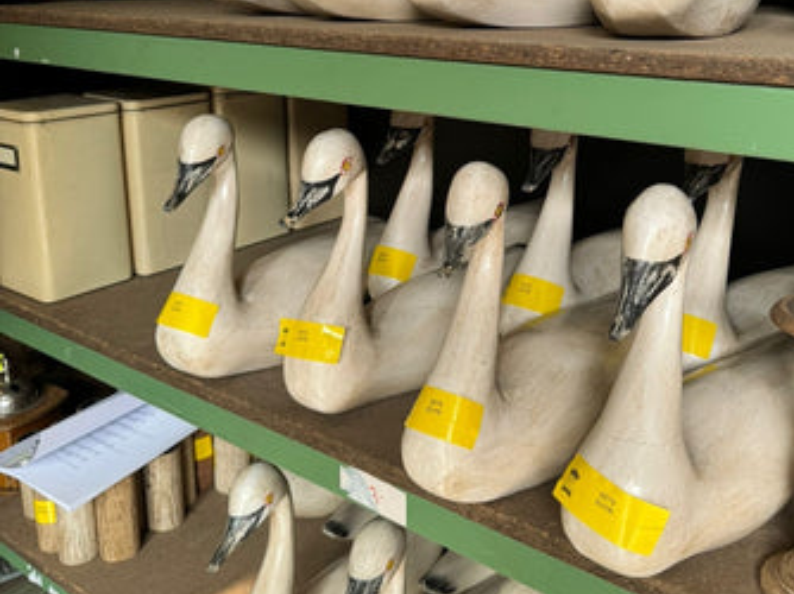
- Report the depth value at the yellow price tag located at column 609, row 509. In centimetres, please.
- 89.8 cm
